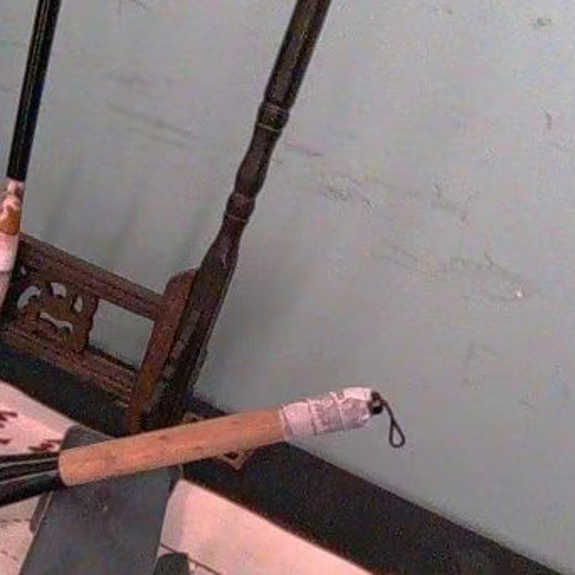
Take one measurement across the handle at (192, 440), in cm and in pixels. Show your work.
True span ≈ 11.3 cm
Edge pixels: (60, 468), (373, 404)
Span in pixels = sqrt((373 - 60)^2 + (468 - 404)^2) = 319 px
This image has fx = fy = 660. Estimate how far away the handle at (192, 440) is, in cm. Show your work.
Depth = focal length * true span / span in pixels = 660 * 11.3 / 319 = 23.4 cm
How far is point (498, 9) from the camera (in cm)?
33.6
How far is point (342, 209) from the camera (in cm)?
39.5
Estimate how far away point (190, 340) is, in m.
0.309
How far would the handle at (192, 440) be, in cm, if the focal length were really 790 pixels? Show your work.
Depth = focal length * true span / span in pixels = 790 * 11.3 / 319 = 28.0 cm
